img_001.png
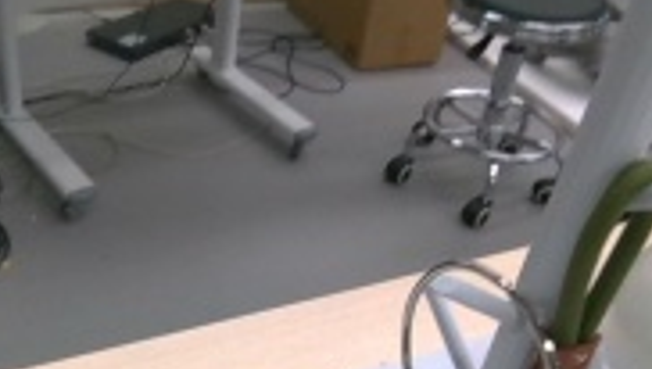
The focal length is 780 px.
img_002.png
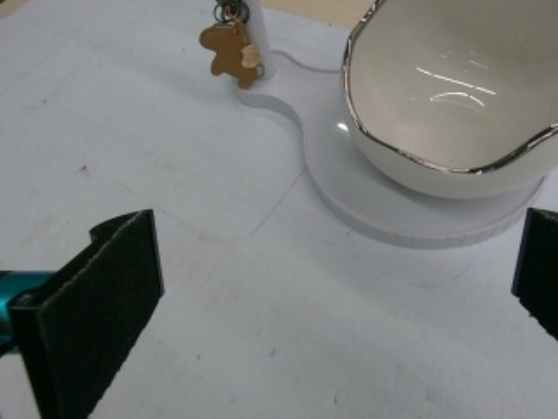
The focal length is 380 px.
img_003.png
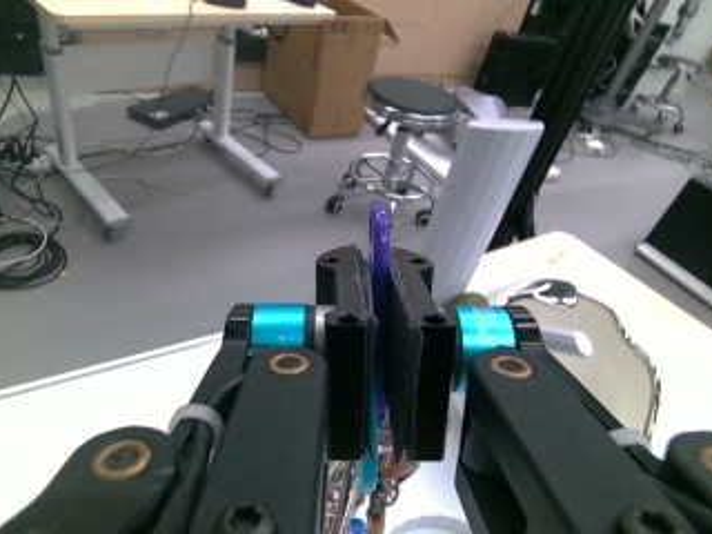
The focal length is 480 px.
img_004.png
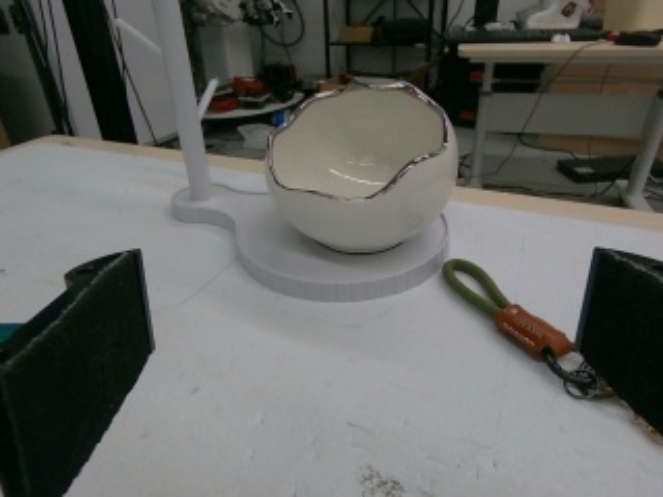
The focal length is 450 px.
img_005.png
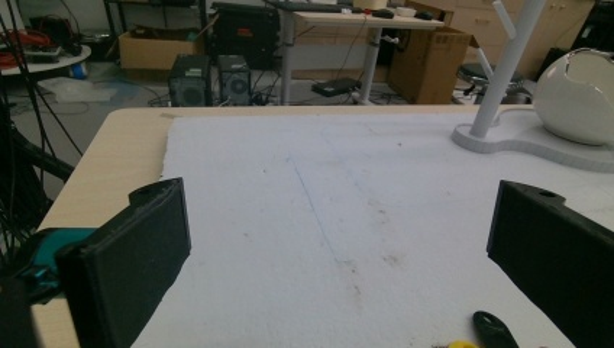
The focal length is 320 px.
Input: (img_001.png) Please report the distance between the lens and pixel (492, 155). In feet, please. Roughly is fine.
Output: 6
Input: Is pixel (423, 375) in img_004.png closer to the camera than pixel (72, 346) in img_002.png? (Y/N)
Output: N
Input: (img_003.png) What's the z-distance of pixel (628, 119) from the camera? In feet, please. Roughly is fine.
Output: 11
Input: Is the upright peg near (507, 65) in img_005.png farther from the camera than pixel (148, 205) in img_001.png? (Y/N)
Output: N
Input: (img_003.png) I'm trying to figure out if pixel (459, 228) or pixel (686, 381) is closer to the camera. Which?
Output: pixel (459, 228)
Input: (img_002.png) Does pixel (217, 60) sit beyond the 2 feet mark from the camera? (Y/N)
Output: N
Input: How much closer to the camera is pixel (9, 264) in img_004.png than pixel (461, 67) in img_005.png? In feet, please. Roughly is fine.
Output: 4
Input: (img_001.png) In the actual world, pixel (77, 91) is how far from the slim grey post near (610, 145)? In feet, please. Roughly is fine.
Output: 6
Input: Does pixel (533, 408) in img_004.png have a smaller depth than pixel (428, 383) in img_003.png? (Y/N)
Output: N
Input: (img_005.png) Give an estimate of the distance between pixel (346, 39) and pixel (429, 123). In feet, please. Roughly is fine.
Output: 6
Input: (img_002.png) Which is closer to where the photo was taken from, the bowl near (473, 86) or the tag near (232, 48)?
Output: bowl
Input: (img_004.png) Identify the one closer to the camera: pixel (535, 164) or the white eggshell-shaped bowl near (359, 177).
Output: white eggshell-shaped bowl near (359, 177)
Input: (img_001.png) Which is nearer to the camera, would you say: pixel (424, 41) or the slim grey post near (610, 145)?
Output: slim grey post near (610, 145)
